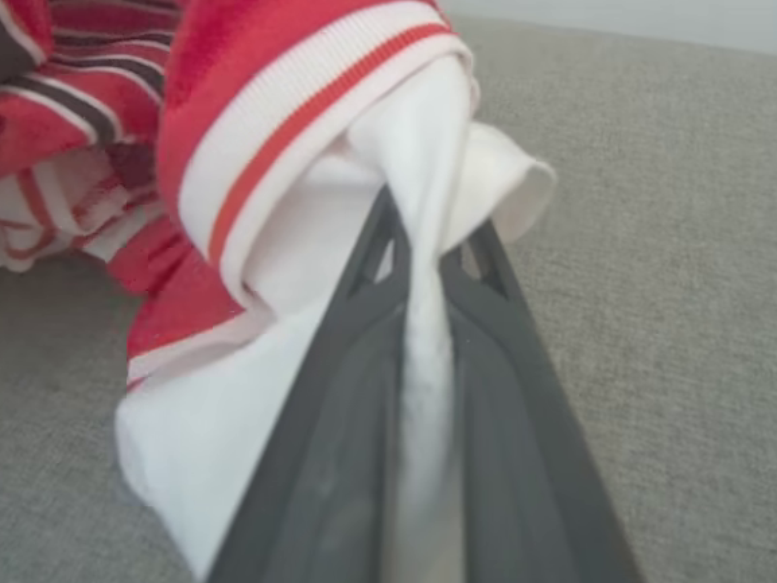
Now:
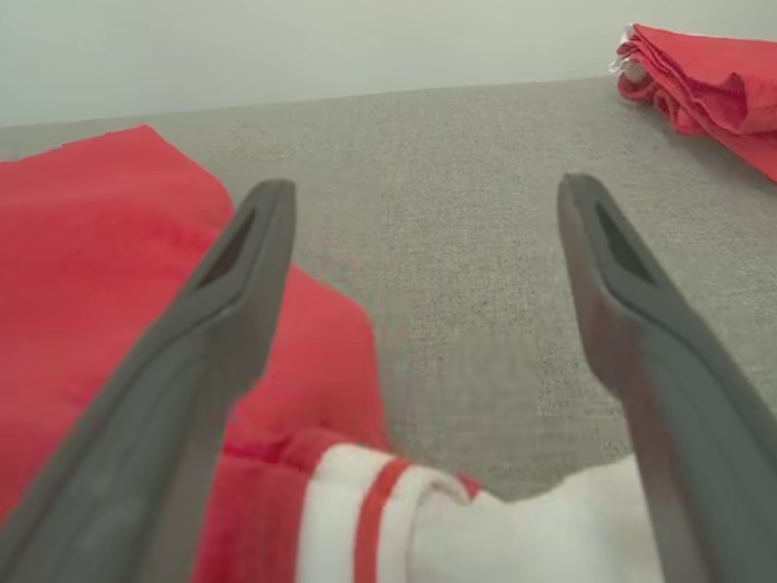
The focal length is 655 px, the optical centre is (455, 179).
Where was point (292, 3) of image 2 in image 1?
out of view
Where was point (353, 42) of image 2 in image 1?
out of view
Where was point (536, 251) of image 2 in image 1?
out of view
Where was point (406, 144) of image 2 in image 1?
[700, 141]
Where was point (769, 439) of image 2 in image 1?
on the gripper
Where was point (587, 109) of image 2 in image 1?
out of view
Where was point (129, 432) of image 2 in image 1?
on the gripper
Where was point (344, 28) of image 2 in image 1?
out of view
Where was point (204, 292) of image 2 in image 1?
on the gripper
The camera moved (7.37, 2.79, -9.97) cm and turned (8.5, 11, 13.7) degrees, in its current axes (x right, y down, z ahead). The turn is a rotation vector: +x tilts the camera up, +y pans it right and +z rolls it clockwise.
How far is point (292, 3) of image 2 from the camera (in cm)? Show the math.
In image 1: out of view, so can't triangulate
Depth by eye ≈ 58.3 cm
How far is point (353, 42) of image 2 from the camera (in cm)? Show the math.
In image 1: out of view, so can't triangulate
Depth by eye ≈ 60.1 cm
